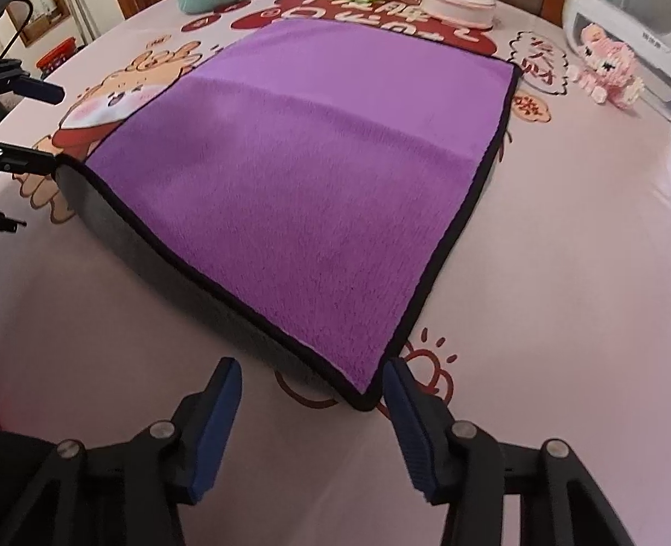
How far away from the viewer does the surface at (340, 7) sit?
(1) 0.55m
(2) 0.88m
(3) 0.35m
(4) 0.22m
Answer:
3
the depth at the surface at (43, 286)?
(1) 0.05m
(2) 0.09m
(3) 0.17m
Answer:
3
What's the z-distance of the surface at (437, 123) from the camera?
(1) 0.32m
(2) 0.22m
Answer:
2
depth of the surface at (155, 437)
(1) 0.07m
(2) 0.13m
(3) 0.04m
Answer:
1
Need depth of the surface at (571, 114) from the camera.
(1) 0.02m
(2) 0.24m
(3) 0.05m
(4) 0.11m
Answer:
2
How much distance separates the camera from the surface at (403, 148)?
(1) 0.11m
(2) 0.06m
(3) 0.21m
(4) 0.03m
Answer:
3
